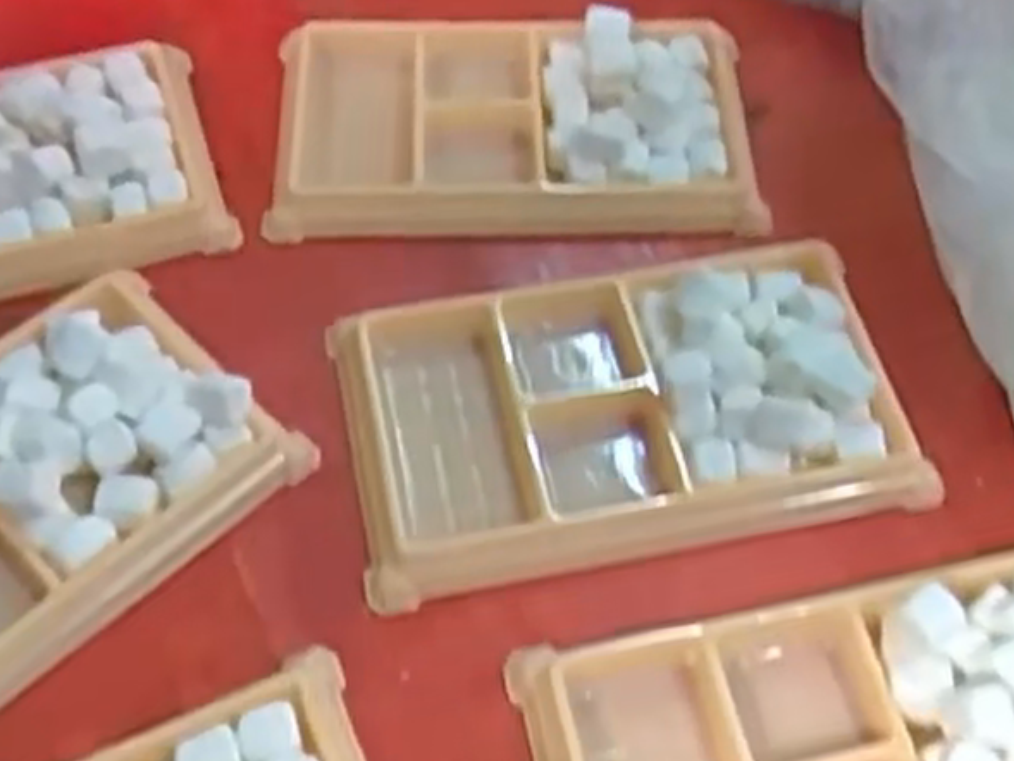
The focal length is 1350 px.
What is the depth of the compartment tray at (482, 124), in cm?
38.0
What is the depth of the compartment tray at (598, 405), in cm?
32.6
